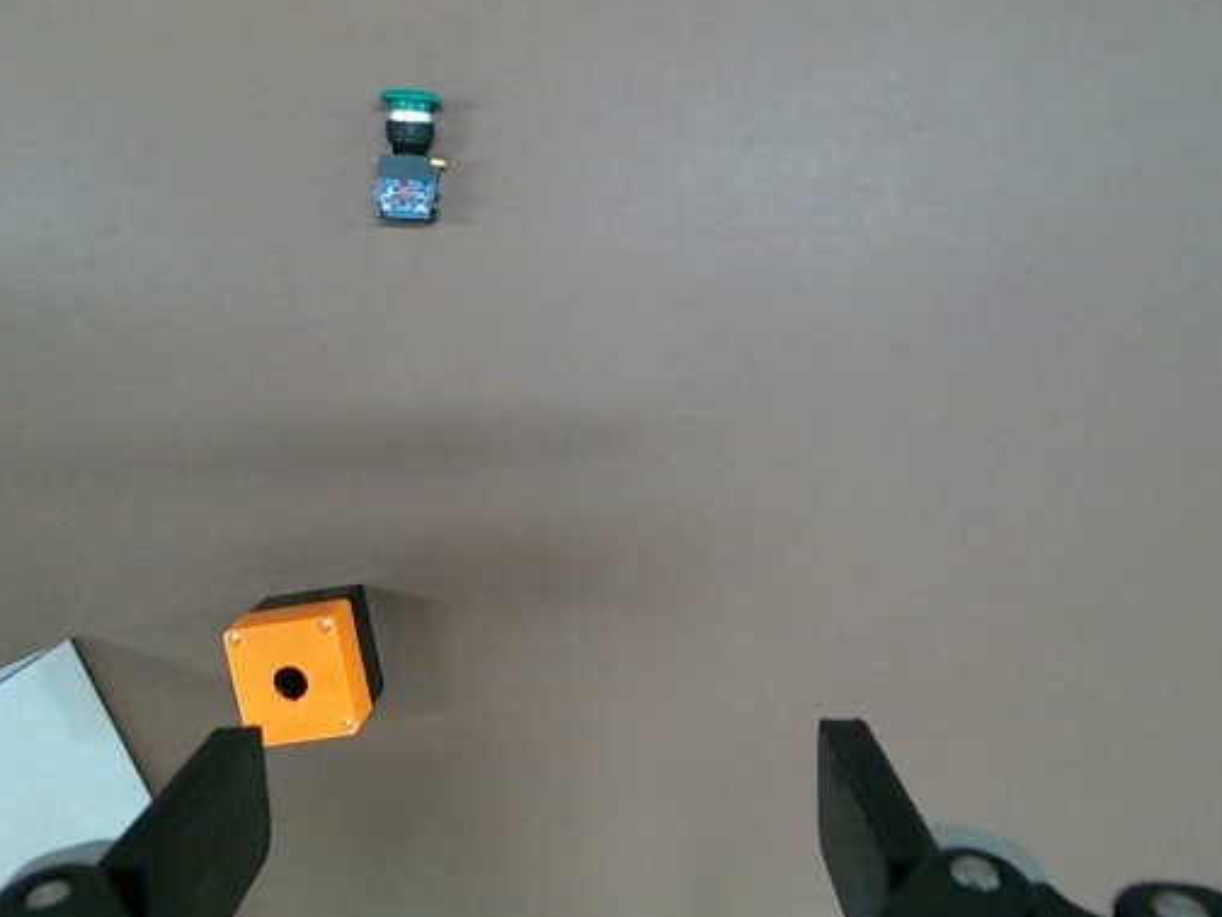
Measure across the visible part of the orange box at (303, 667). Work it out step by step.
Actual size ≈ 9.0 cm
Edges: (234, 679), (378, 655)
Size in pixels = √((378 − 234)² + (679 − 655)²) = 146 px
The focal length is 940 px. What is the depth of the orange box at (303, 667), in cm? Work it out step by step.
Distance from the camera = focal length × actual size / size in pixels = 940 × 9.0 / 146 = 57.9 cm
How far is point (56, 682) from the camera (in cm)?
61.2
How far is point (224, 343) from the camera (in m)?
0.618
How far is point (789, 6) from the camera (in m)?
0.575
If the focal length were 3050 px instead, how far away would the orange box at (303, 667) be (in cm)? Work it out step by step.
Distance from the camera = focal length × actual size / size in pixels = 3050 × 9.0 / 146 = 188.0 cm
